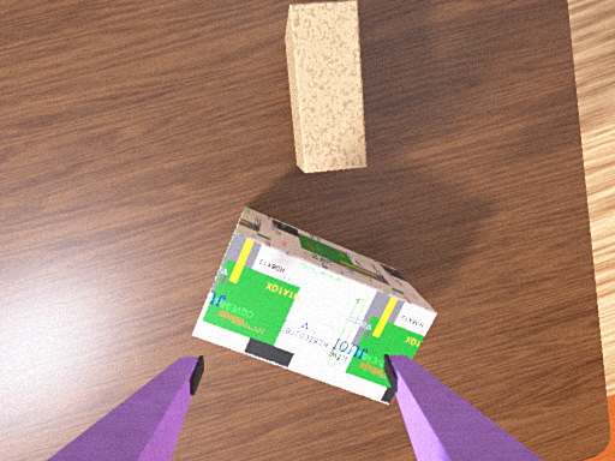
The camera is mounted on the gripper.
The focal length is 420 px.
1. Is the box @ [326, 85] to the gripper's left or to its right?
With the gripper as reference, the box @ [326, 85] sits to the right.
2. From the hand camera, give the box @ [312, 306]'s vertical offset from the gripper centerline.
In the wrist camera image, the vertical offset of the box @ [312, 306] from the gripper's pointing line is 0.5cm up.
3. whats the distance gripper tips -> the spot at pixel [589, 357]
Straight-line range from the fingertips to the spot at pixel [589, 357]: 23.9cm.
4. In which direction and by how much should the end effector translate sideways to align with the box @ [312, 306]?
To be in line with the box @ [312, 306], the fingertips should slide 0.8cm right.
5. Is the gripper to the left of the spot at pixel [144, 17] in the image?
no
